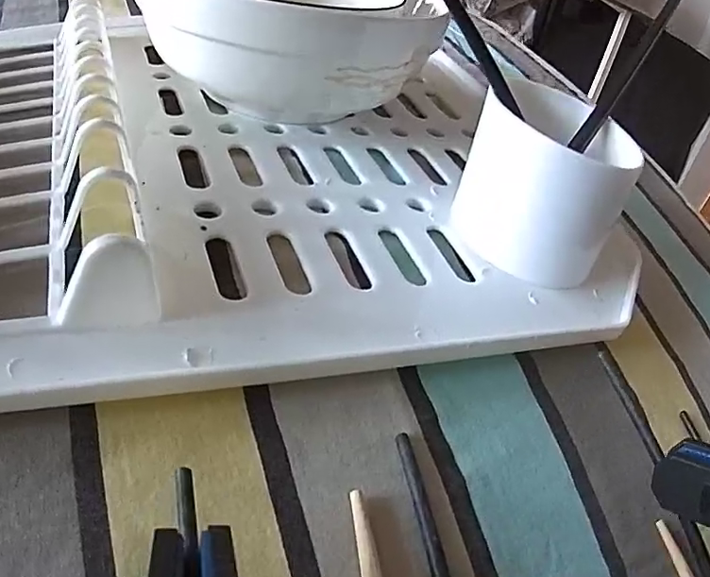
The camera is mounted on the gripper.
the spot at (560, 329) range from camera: 21 centimetres.
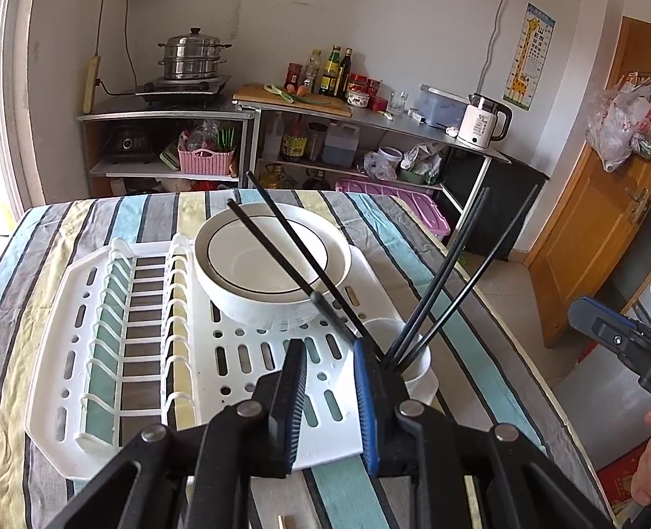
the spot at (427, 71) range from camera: 134 centimetres.
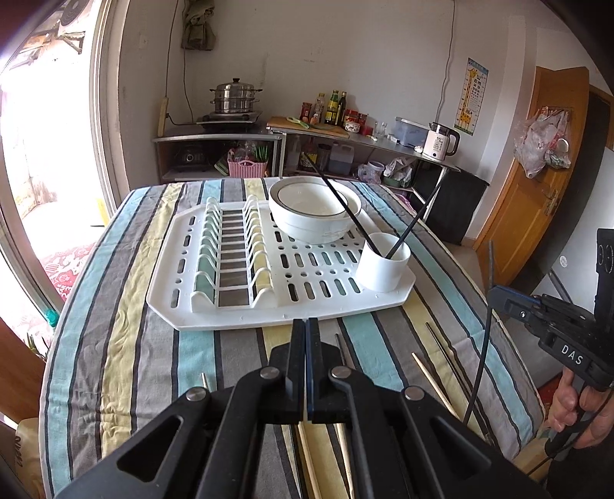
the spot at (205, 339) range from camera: 25 centimetres.
